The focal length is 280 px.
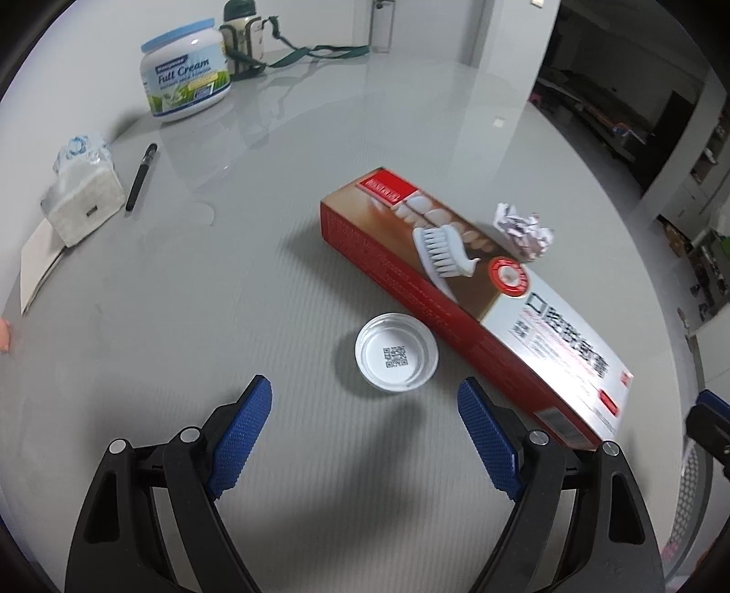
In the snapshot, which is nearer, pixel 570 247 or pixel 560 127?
pixel 570 247

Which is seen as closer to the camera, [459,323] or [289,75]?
[459,323]

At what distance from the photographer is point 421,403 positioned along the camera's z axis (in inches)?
5.27

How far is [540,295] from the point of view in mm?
125

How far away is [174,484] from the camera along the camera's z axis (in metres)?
0.05

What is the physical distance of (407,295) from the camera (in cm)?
14.4

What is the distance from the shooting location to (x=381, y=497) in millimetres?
110

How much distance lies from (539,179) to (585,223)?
7.1 cm

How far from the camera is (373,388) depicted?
136 millimetres

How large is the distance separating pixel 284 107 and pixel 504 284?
0.34 m

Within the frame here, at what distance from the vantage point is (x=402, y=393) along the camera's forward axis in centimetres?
13.5

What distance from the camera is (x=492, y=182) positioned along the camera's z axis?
0.756ft

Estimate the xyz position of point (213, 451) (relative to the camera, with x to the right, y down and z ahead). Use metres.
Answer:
(-0.045, 0.043, 0.065)

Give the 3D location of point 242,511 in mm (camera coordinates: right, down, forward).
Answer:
(-60, 101, 100)

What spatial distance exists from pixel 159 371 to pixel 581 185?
478 mm

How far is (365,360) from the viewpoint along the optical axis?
133 mm

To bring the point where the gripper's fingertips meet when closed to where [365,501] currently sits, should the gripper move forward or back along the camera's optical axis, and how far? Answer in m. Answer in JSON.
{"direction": "back", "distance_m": 0.022}

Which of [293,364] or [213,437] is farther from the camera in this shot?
[293,364]

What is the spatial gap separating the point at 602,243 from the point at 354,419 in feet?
0.97

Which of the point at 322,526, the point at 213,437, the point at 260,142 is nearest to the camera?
the point at 213,437

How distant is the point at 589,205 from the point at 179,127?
561 millimetres

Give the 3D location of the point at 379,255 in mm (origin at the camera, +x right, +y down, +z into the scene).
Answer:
(7, -26, 140)

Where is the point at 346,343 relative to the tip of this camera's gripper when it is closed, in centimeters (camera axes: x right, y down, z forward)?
(-1.0, -1.5, 1.6)

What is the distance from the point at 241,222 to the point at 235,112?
24.7cm

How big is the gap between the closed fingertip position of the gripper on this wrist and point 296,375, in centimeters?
3.5

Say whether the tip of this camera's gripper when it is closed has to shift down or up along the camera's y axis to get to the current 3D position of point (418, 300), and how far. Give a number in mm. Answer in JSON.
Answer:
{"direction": "up", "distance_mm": 37}

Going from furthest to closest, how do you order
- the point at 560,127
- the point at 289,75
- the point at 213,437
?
1. the point at 560,127
2. the point at 289,75
3. the point at 213,437
